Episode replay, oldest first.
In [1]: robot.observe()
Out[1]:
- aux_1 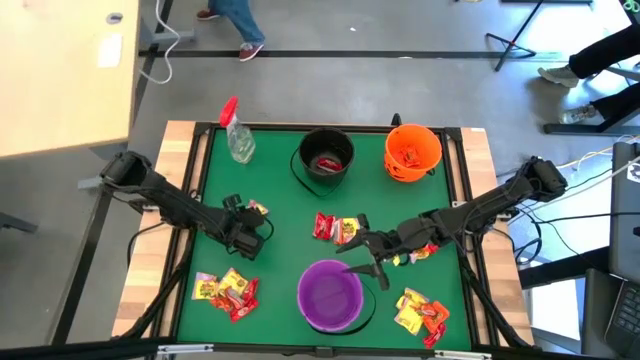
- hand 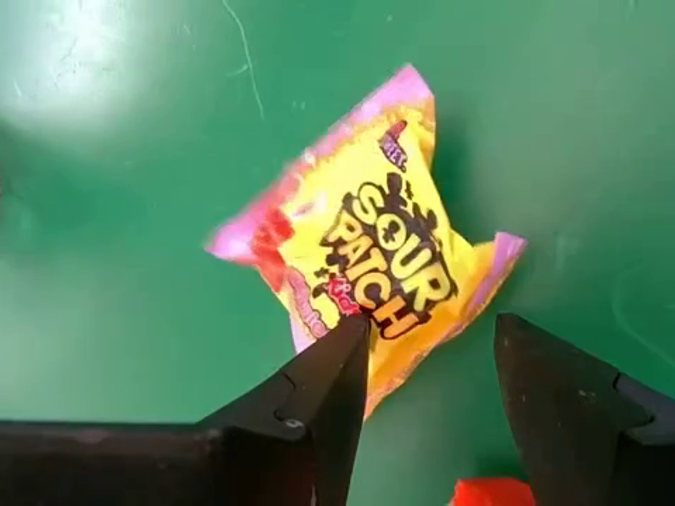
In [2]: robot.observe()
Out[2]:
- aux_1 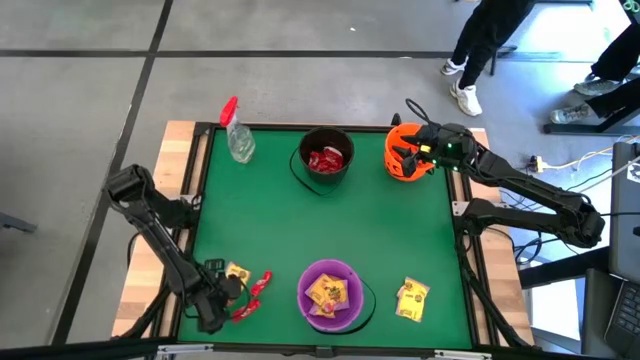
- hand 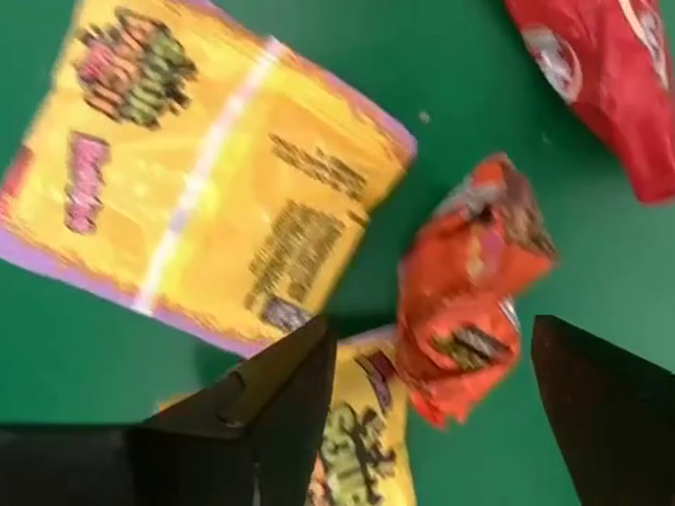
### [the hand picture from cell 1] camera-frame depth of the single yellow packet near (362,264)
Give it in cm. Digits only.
10.7

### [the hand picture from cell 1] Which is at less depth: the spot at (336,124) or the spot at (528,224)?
spot at (528,224)

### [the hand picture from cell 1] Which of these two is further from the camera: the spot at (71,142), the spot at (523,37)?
spot at (71,142)

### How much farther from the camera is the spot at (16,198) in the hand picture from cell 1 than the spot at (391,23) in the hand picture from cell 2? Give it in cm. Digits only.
11.1

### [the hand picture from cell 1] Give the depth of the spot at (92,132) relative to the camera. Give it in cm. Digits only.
19.0

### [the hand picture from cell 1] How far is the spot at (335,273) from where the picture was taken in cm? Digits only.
11.0

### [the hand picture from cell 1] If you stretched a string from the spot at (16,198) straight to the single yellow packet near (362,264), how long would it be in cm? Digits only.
18.4

